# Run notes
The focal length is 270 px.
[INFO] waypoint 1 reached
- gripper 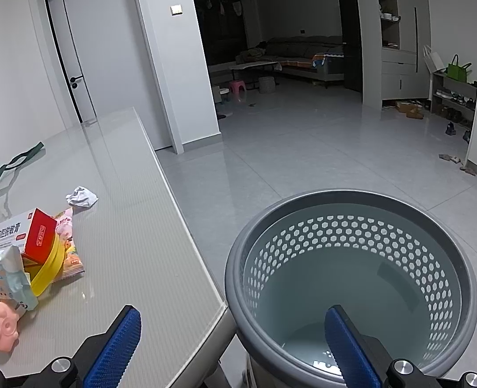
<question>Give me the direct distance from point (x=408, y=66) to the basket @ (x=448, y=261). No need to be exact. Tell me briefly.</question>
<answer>3.8 meters or so.</answer>
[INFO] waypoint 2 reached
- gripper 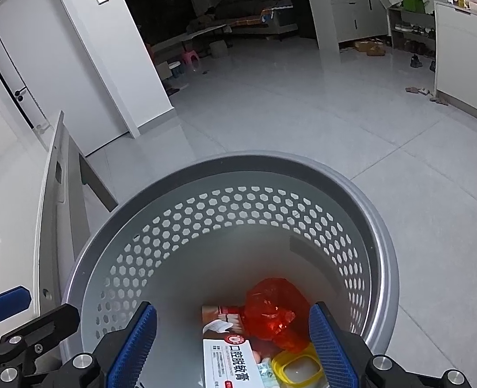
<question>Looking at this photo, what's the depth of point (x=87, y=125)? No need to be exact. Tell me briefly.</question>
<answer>Approximately 2.3 meters.</answer>
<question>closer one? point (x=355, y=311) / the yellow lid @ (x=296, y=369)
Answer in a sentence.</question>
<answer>That would be point (x=355, y=311).</answer>
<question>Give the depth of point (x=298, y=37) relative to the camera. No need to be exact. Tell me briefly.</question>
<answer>Around 3.9 meters.</answer>
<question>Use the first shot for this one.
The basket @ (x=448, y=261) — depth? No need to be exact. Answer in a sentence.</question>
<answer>Its depth is about 0.2 meters.</answer>
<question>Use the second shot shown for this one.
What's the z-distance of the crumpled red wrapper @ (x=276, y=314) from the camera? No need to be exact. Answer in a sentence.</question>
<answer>I'd say 0.3 meters.</answer>
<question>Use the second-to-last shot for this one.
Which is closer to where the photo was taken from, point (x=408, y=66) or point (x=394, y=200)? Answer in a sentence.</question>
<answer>The closer one is point (x=394, y=200).</answer>
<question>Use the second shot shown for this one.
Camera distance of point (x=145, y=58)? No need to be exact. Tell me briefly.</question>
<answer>2.0 meters from the camera.</answer>
